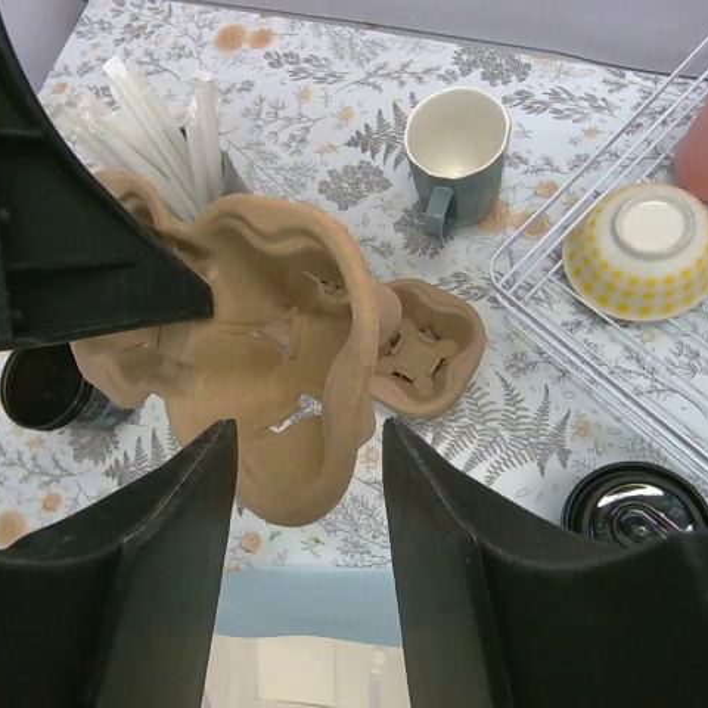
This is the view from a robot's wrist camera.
If you had to point to where the yellow dotted cup isn't, would you point left or right of centre?
(A) right
(B) left
Answer:
(B) left
Which vertical edge of the picture, left or right, is nearest to the dish rack at <688, 376>?
(A) right
(B) left
Answer:
(A) right
If the gripper must move toward the yellow dotted cup, should it shift right or left in this view?
(A) right
(B) left
Answer:
(A) right
